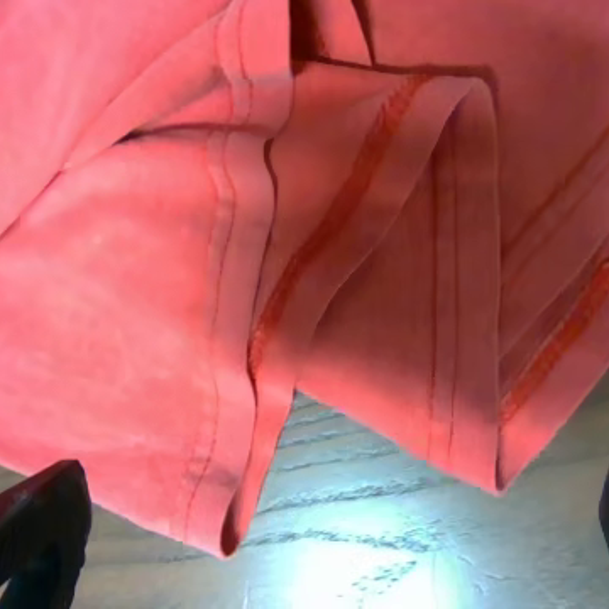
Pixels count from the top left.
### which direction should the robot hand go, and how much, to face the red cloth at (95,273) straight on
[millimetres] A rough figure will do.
left: 84 millimetres; up: 3 millimetres

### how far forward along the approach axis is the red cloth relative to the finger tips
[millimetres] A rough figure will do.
101 millimetres

